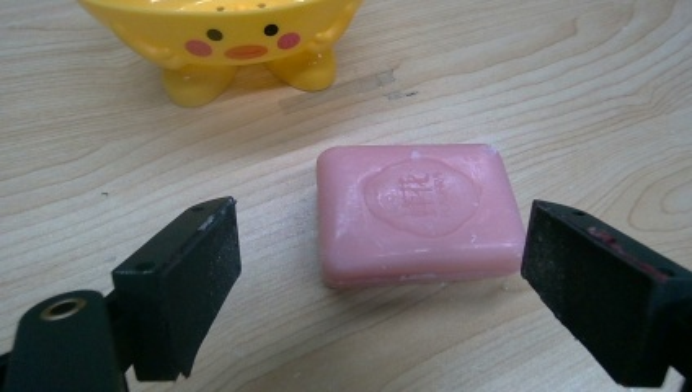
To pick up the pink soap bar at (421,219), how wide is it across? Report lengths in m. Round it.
Around 0.05 m across.
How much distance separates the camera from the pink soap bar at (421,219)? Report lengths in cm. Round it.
13 cm, roughly.
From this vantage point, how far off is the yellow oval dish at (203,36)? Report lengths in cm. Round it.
Its depth is about 13 cm.
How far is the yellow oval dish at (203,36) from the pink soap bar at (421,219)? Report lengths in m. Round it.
They're about 0.11 m apart.
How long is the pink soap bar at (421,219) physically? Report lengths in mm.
Probably 74 mm.
